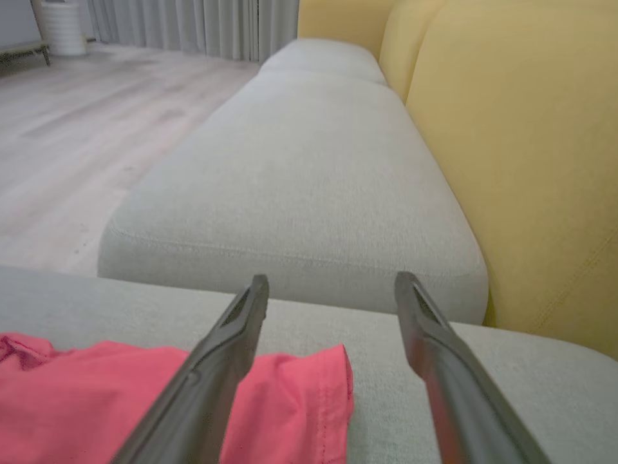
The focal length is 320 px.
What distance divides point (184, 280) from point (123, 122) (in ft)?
4.965

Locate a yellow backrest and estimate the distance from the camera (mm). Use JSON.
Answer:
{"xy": [589, 160], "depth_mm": 335}

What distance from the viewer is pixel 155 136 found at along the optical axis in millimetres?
1496

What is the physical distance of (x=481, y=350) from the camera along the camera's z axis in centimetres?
27.4

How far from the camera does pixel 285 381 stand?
17.6cm

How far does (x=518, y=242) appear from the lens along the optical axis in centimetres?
42.5

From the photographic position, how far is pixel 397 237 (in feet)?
1.384

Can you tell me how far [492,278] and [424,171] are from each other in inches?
9.32

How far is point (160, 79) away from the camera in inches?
91.32

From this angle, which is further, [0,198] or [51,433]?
[0,198]

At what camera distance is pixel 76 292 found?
0.283 m

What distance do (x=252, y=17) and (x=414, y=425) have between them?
3546 millimetres

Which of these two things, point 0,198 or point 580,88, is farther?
point 0,198

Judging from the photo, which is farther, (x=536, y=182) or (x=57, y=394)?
(x=536, y=182)

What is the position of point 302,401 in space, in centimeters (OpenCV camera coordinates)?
(-0.4, 9.3, 16.8)

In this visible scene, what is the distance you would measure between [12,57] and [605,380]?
140.65 inches

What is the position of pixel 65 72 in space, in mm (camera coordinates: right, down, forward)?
(-1627, -1067, 2230)

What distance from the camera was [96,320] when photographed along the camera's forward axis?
25.4 centimetres
